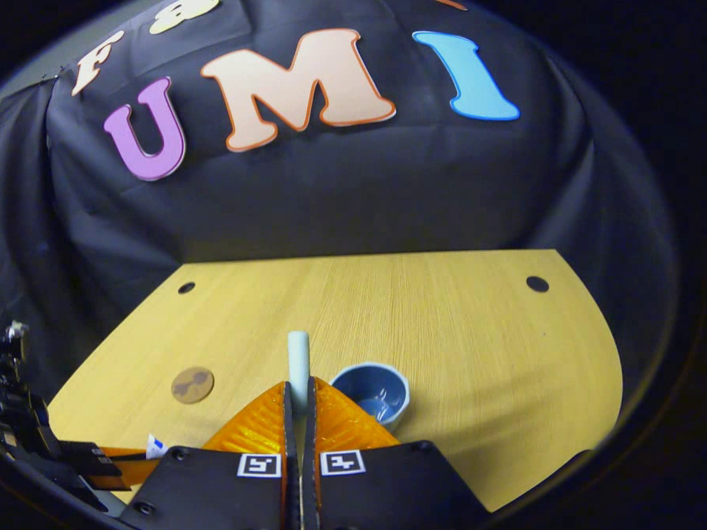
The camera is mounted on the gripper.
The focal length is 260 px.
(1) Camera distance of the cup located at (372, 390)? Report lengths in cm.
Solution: 24.6 cm
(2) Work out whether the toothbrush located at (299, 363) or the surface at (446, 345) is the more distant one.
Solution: The surface at (446, 345)
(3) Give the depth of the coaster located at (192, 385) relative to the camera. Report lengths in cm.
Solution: 29.8 cm
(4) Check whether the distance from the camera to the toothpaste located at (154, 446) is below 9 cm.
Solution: No
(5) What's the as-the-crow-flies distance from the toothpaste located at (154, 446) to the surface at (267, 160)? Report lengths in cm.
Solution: 64.2 cm
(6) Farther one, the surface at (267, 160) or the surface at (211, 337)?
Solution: The surface at (267, 160)
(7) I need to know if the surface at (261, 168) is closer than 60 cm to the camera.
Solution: Yes
